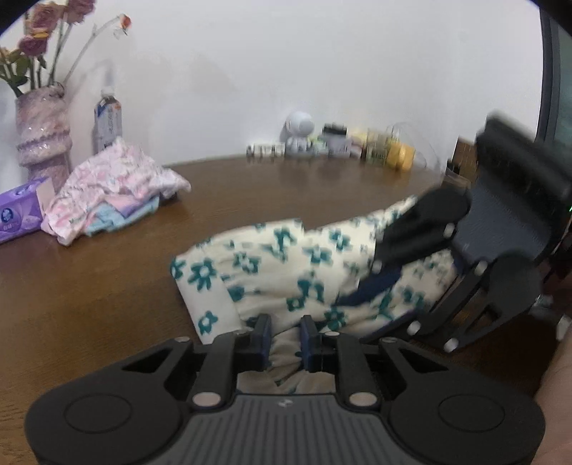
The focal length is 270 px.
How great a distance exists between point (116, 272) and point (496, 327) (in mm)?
325

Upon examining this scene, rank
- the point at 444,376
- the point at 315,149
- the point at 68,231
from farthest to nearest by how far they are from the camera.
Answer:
the point at 315,149 → the point at 68,231 → the point at 444,376

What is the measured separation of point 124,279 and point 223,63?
611 millimetres

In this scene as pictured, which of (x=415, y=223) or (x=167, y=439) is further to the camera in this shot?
(x=415, y=223)

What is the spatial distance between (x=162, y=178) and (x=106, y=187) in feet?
0.303

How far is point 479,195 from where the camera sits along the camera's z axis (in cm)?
16.2

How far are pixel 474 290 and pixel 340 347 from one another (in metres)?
0.113

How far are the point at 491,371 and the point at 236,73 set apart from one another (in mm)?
787

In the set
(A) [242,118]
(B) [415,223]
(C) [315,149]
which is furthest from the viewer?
(C) [315,149]

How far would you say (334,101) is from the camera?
79.6 cm

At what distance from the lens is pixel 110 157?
0.385 meters

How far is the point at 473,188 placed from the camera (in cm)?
16.8

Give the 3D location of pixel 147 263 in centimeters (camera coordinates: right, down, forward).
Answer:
(-14.7, 0.6, 25.5)

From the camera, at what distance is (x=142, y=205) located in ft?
1.111

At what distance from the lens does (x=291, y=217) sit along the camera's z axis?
1.230ft

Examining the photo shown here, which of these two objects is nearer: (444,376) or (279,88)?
(444,376)

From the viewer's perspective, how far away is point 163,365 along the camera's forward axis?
2.84 inches

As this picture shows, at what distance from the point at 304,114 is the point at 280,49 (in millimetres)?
221

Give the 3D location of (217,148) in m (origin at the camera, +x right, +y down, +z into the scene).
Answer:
(-0.187, -0.299, 0.665)

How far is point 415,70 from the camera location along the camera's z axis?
3.002 ft

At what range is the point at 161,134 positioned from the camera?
0.554 m

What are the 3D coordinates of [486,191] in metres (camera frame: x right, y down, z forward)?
(0.155, -0.051, 0.158)

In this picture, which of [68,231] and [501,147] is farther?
[68,231]
